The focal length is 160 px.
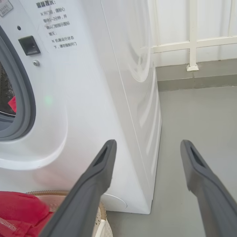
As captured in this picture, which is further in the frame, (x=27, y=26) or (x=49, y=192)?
(x=49, y=192)

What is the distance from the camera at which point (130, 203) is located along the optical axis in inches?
15.88

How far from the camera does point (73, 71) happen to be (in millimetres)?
206

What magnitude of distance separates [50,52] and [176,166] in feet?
1.634

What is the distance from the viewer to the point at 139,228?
424mm

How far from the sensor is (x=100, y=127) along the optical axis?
256mm

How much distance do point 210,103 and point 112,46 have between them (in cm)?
69.3

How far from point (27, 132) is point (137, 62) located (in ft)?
0.861

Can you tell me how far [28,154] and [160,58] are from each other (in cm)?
87.7

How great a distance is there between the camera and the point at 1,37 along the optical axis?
22.7 cm

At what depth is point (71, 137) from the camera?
28.9cm

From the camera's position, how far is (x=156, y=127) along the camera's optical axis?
1.759 ft

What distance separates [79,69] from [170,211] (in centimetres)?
43.4

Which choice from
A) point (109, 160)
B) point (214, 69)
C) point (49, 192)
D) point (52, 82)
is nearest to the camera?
point (109, 160)

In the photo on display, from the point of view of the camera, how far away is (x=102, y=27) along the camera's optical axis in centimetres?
19.8

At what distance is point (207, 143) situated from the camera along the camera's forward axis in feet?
1.862

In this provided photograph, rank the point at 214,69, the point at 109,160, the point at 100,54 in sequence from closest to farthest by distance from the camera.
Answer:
1. the point at 109,160
2. the point at 100,54
3. the point at 214,69

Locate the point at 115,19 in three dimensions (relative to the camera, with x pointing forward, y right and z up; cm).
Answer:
(23.0, -0.5, 14.1)

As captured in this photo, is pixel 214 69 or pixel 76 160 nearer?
pixel 76 160

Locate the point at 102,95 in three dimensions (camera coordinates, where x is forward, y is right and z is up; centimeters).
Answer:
(21.7, -2.1, 3.0)

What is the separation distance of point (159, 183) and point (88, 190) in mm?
488

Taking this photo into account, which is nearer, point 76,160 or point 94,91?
point 94,91

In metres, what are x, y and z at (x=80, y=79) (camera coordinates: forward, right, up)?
(0.211, -0.047, 0.049)
